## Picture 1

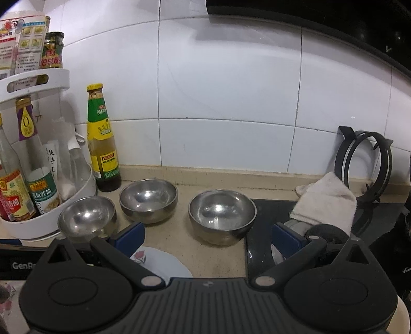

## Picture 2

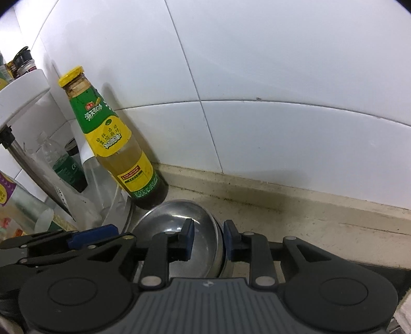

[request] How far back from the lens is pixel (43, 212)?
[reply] 21.3cm
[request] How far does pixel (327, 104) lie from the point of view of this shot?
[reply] 14.8cm
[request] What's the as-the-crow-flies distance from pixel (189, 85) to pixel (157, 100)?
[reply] 6.2cm
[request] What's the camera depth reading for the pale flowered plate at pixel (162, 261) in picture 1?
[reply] 25.8cm
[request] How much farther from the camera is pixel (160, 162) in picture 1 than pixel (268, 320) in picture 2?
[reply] 46.1cm
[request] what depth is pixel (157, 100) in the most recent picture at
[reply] 24.8cm
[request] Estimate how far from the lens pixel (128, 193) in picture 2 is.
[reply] 31.3cm
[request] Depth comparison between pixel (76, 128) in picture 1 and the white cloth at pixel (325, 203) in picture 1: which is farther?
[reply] pixel (76, 128) in picture 1
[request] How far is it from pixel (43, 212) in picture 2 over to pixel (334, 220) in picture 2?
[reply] 43.4cm
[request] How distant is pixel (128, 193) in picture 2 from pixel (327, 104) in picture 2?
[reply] 31.5cm
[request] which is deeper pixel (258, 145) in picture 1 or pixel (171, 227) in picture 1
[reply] pixel (258, 145) in picture 1
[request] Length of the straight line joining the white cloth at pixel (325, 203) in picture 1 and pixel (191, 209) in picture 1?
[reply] 29.8cm
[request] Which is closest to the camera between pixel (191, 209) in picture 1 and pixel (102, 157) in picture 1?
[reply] pixel (191, 209) in picture 1
